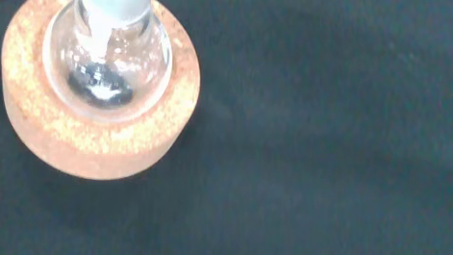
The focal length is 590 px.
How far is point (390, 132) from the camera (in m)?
0.303
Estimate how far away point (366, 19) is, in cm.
31.9
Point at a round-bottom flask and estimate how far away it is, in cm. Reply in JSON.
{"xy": [106, 41], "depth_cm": 21.2}
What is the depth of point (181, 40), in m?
0.247
